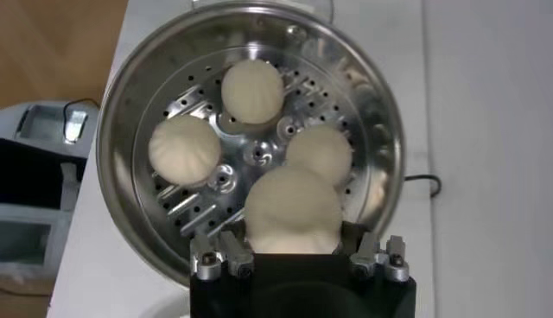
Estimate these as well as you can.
<question>What depth does the camera see the spot at (456, 190) at in mm?</question>
<answer>518 millimetres</answer>
<question>How far away from the viewer does the steamer @ (130, 96) sit in mm?</question>
<answer>289 millimetres</answer>
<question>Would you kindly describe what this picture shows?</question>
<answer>A view from above a gripper shows pale, round buns in a shiny metal steamer with holes in its base, with one bun close to the gripper.</answer>
<question>Measure the straight-line distance from the steamer @ (130, 96) to the spot at (83, 302). I need it in mm.</question>
<answer>326 millimetres</answer>
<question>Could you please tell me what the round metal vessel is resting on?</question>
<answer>It is resting on a white surface.</answer>
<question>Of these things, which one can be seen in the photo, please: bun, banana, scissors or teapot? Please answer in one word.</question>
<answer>Bun</answer>
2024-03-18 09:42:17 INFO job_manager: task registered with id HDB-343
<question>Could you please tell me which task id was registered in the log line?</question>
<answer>The registered task id is HDB-343.</answer>
